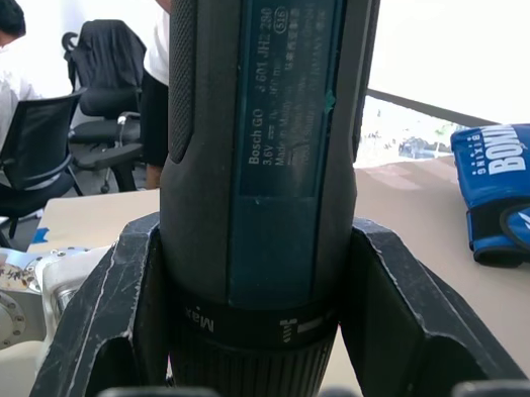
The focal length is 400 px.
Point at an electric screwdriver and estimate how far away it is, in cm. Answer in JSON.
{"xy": [275, 14], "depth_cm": 5.7}
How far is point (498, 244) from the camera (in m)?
0.431
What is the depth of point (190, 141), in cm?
6.4
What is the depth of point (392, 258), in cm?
6.8
